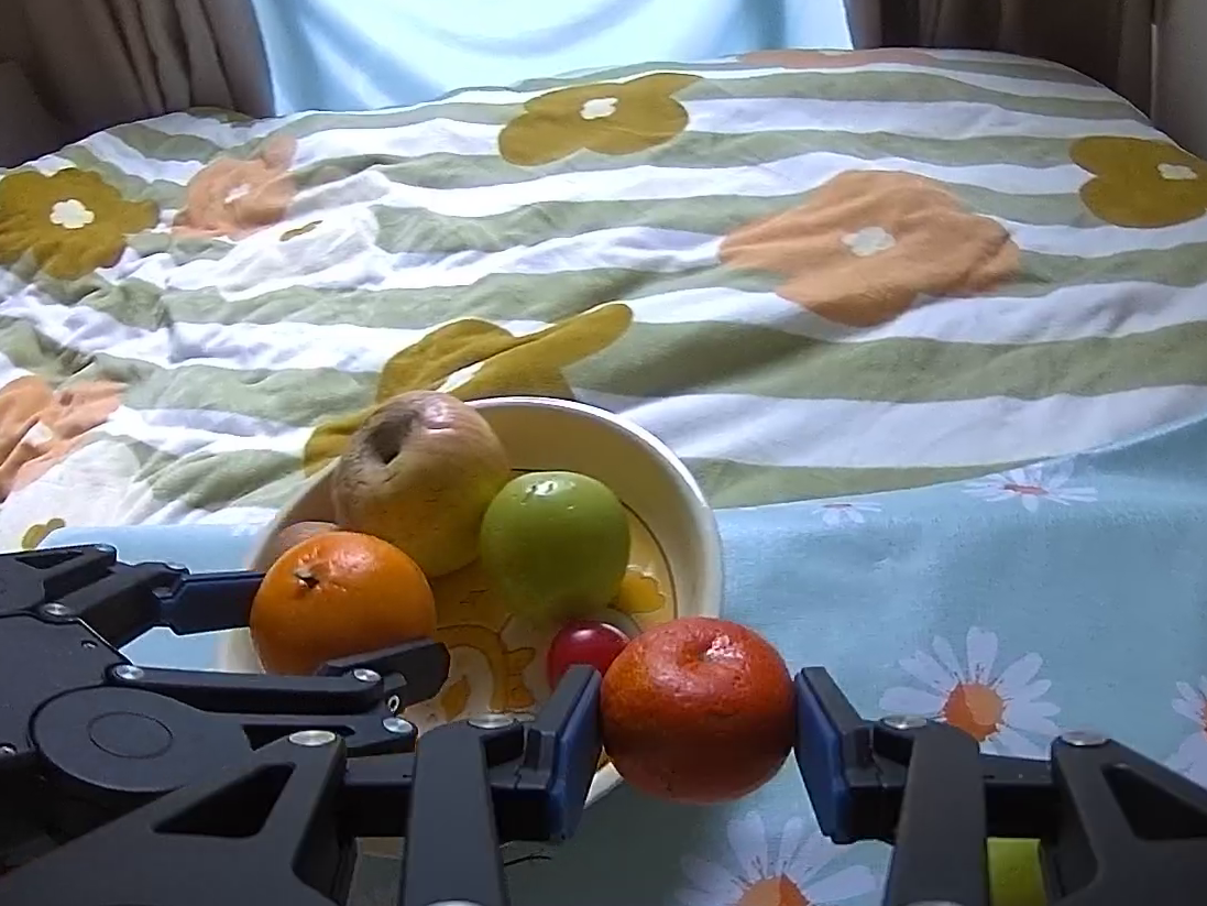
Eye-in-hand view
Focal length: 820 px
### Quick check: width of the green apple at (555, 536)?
5.3 centimetres

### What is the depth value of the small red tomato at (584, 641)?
26.6 centimetres

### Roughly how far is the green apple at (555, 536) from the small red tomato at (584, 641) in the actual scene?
3.7 centimetres

